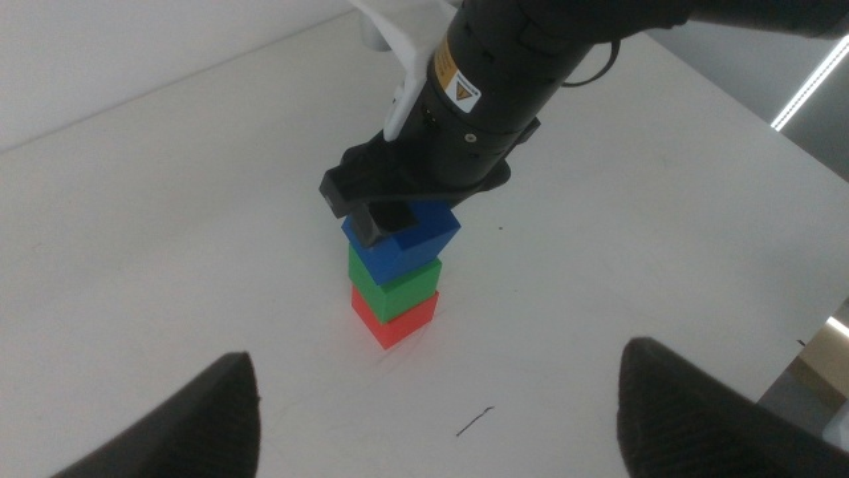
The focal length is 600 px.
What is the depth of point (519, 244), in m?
0.594
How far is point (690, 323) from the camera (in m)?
0.548
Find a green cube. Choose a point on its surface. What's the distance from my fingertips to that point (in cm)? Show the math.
Where the fingertips would meet: at (444, 396), depth: about 11.9 cm
Green cube: at (393, 298), depth: about 43.3 cm
Forward = object depth - fingertip depth = 43.3 - 11.9 = 31.4 cm
Right of the fingertips: about -2.6 cm
Down from the fingertips: about 1.1 cm
Distance = sqrt(forward^2 + right^2 + down^2) = sqrt(31.4^2 + (-2.6)^2 + 1.1^2) = 31.5 cm
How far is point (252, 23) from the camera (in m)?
0.657
